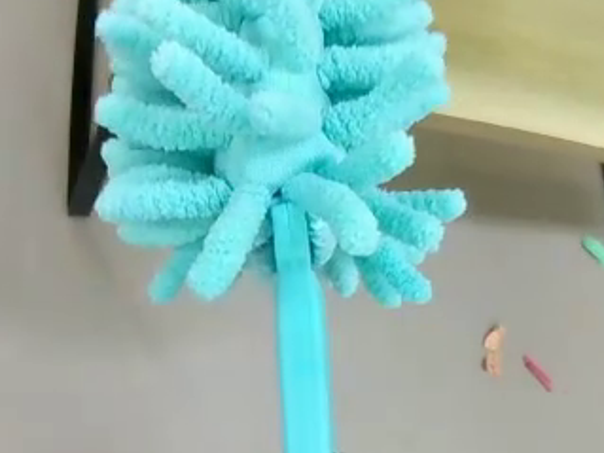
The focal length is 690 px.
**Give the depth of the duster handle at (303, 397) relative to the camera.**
125 mm

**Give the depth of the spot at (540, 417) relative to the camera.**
440 mm

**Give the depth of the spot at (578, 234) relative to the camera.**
494 mm

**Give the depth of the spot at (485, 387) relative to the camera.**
425 mm

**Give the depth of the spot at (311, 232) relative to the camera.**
138 mm

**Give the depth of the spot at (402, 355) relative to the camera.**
404 mm

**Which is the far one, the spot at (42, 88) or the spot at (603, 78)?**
the spot at (42, 88)

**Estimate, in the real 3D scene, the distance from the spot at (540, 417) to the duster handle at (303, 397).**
369 mm

